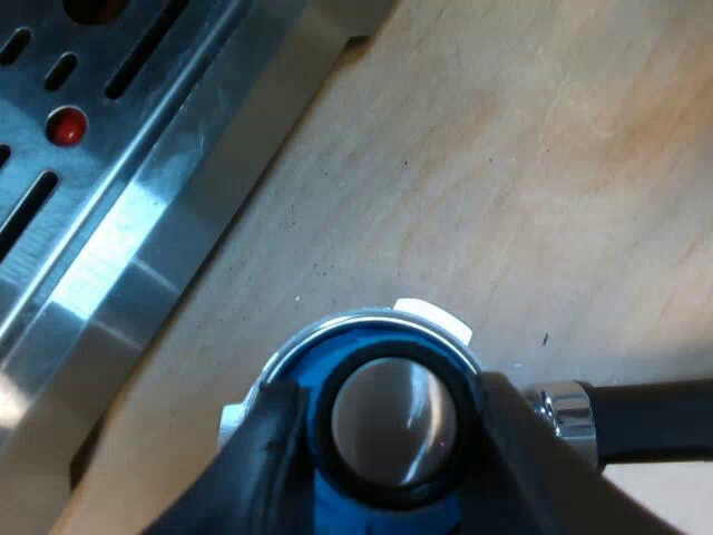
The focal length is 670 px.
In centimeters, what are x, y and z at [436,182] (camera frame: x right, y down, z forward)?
(2.2, -3.2, 20.9)

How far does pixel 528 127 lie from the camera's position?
21.2cm

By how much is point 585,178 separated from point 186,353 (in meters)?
0.132

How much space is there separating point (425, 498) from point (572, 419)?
0.074 metres

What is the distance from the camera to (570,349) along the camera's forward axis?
199 millimetres

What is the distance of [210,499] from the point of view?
8.1 cm

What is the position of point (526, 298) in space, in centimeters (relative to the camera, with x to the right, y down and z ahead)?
(4.8, 0.4, 20.2)

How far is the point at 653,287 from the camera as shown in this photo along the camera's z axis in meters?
0.202

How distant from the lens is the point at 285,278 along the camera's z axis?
0.667ft

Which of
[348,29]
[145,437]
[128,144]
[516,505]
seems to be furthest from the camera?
[348,29]

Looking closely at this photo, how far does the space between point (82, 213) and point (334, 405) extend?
3.56 inches

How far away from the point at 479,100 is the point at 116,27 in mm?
109

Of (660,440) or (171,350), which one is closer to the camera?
(660,440)

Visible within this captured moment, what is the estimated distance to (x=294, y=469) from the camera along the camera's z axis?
9.9 cm

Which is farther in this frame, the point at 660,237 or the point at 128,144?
the point at 660,237

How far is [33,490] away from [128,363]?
1.68 inches

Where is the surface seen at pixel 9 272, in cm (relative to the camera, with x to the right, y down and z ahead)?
(-7.9, -0.3, 15.1)

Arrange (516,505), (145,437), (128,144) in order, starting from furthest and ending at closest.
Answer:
(145,437)
(128,144)
(516,505)

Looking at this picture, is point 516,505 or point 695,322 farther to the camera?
point 695,322

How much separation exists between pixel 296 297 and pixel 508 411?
0.111 metres

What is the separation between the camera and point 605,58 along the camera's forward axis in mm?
216

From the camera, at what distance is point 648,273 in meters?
0.203

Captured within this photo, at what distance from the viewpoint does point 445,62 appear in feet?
0.709
